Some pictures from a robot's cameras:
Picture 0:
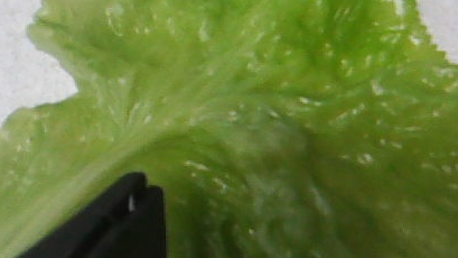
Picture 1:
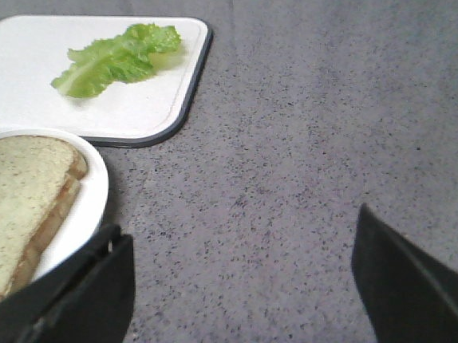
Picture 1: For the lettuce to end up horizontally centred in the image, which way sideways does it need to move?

Right

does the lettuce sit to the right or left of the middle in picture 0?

Right

